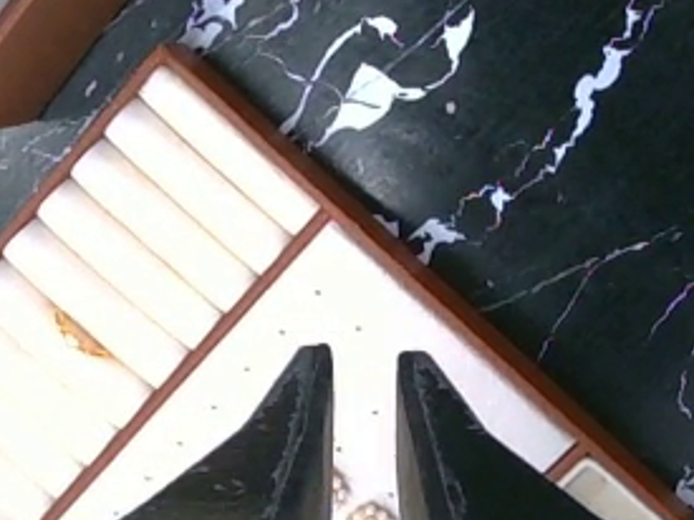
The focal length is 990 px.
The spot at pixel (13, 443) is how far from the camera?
about 283 mm
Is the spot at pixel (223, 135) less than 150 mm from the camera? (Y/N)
N
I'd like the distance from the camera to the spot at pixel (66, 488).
about 284 mm
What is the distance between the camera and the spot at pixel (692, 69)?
about 259 mm
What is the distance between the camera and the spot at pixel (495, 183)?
about 272 mm
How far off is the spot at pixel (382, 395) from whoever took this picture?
about 264 mm
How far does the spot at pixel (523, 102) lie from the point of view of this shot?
about 266 mm
